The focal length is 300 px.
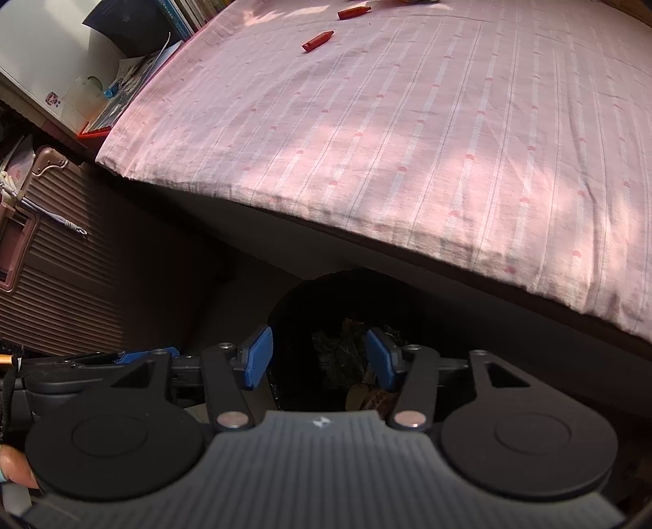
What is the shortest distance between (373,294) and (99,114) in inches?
26.47

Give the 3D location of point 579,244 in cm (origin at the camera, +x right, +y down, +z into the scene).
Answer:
(15.9, -0.9, 13.8)

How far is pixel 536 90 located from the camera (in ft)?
0.599

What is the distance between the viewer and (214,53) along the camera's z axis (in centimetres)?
40.8

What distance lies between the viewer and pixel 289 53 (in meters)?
0.319

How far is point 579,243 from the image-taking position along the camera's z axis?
0.138 m

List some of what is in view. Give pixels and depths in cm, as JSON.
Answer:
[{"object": "pink-sheeted bed", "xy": [448, 142], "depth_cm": 19.6}]

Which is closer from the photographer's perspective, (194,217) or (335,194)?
(335,194)

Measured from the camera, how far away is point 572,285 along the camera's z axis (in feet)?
0.435

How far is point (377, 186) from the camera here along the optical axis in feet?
0.669

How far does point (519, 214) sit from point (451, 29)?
24.4cm

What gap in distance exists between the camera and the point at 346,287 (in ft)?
1.616

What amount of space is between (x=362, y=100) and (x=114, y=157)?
0.352m

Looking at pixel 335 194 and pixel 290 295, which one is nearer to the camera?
pixel 335 194

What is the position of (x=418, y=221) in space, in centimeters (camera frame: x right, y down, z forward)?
(6.0, -2.3, 18.2)

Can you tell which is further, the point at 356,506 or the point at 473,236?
the point at 473,236

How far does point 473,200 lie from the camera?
0.573 ft

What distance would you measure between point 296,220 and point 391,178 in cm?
7.8
